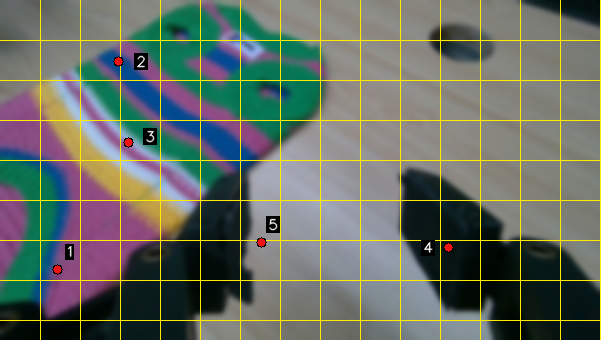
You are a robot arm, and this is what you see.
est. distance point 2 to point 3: 3 in
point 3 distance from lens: 8 in
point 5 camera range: 6 in
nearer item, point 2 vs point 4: point 4
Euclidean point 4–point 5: 4 in
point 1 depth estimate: 6 in
